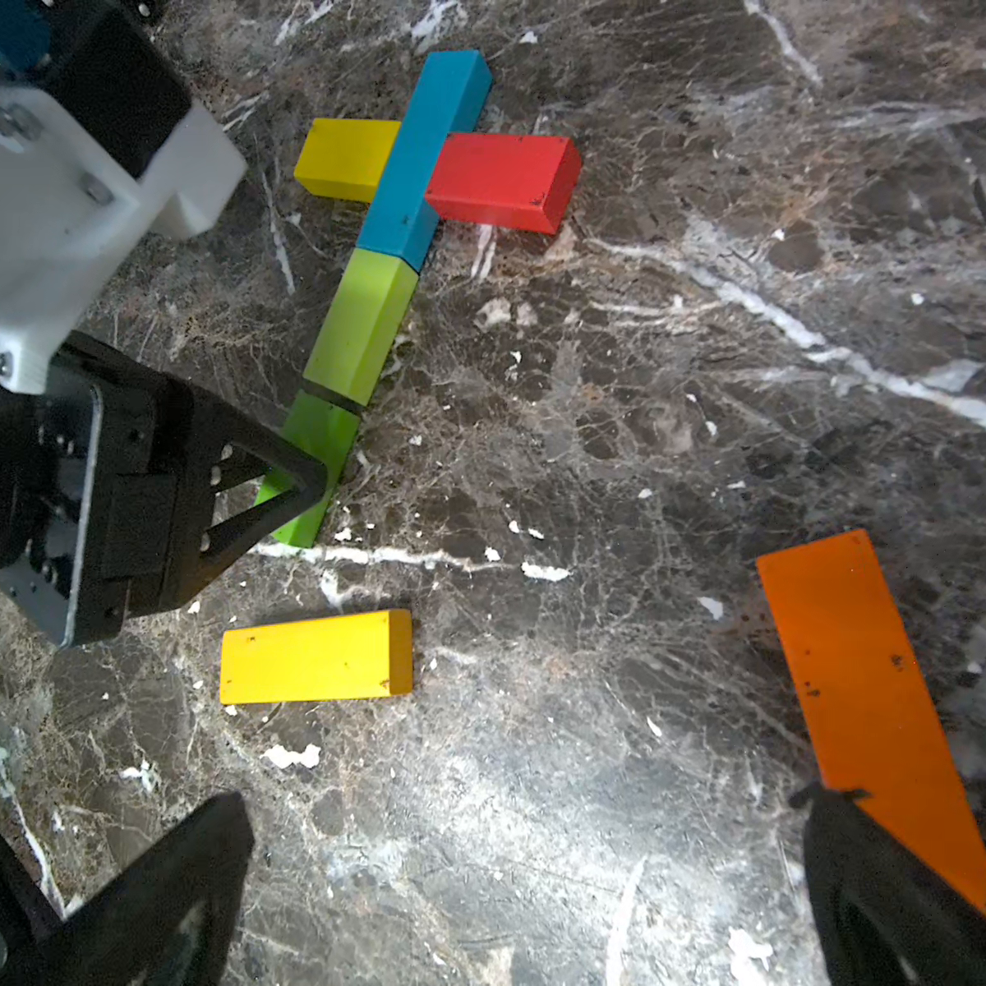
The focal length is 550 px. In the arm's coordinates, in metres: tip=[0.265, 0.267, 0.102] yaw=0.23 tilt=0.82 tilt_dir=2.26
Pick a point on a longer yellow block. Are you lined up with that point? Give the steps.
Longer yellow block: pixel (314, 656)
Where the gripper would land if it went straight down: (642, 748)
Offset right in the image ≈ -0.124 m
Offset up in the image ≈ 0.026 m
Image right, in the arm's axes = (cos(yaw), sin(yaw)) = (cos(0.23), sin(0.23)) = (0.974, 0.228)
Image up, in the arm's axes = (-sin(yaw), cos(yaw)) = (-0.228, 0.974)
Move = offset right × image right + offset up × image up = -0.124 × (0.974, 0.228) + 0.026 × (-0.228, 0.974) = (-0.127, -0.003) m
Goal = tip + move = (0.265, 0.267) + (-0.127, -0.003) = (0.138, 0.264) m
Length of the move = √((-0.127)² + (-0.003)²) = 0.127 m
Lined up (within 0.02 m)? 0.127 ≥ 0.02, so no
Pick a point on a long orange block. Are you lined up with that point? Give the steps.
Long orange block: pixel (862, 683)
Where the gripper would land if it went straight down: (642, 748)
Offset right in the image ≈ 0.061 m
Offset up in the image ≈ 0.021 m
Image right, in the arm's axes = (cos(yaw), sin(yaw)) = (cos(0.23), sin(0.23)) = (0.974, 0.228)
Image up, in the arm's axes = (-sin(yaw), cos(yaw)) = (-0.228, 0.974)
Move = offset right × image right + offset up × image up = 0.061 × (0.974, 0.228) + 0.021 × (-0.228, 0.974) = (0.055, 0.034) m
Goal = tip + move = (0.265, 0.267) + (0.055, 0.034) = (0.320, 0.301) m
Length of the move = √(0.055² + 0.034²) = 0.065 m
Lined up (within 0.02 m)? 0.065 ≥ 0.02, so no
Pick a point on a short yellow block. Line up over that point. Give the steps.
Short yellow block: pixel (344, 158)
Where the gripper would land if it went straight down: (642, 748)
Offset right in the image ≈ -0.123 m
Offset up in the image ≈ 0.241 m
Image right, in the arm's axes = (cos(yaw), sin(yaw)) = (cos(0.23), sin(0.23)) = (0.974, 0.228)
Image up, in the arm's axes = (-sin(yaw), cos(yaw)) = (-0.228, 0.974)
Move = offset right × image right + offset up × image up = -0.123 × (0.974, 0.228) + 0.241 × (-0.228, 0.974) = (-0.175, 0.207) m
Goal = tip + move = (0.265, 0.267) + (-0.175, 0.207) = (0.090, 0.474) m
Length of the move = √((-0.175)² + 0.207²) = 0.271 m
Lined up to begin with (within 0.02 m)? 0.271 ≥ 0.02, so no
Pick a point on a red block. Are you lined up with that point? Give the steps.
Red block: pixel (501, 181)
Where the gripper would land if it went straight down: (642, 748)
Offset right in the image ≈ -0.040 m
Offset up in the image ≈ 0.197 m
Image right, in the arm's axes = (cos(yaw), sin(yaw)) = (cos(0.23), sin(0.23)) = (0.974, 0.228)
Image up, in the arm's axes = (-sin(yaw), cos(yaw)) = (-0.228, 0.974)
Move = offset right × image right + offset up × image up = -0.040 × (0.974, 0.228) + 0.197 × (-0.228, 0.974) = (-0.084, 0.183) m
Goal = tip + move = (0.265, 0.267) + (-0.084, 0.183) = (0.181, 0.450) m
Length of the move = √((-0.084)² + 0.183²) = 0.201 m
Lined up (within 0.02 m)? 0.201 ≥ 0.02, so no
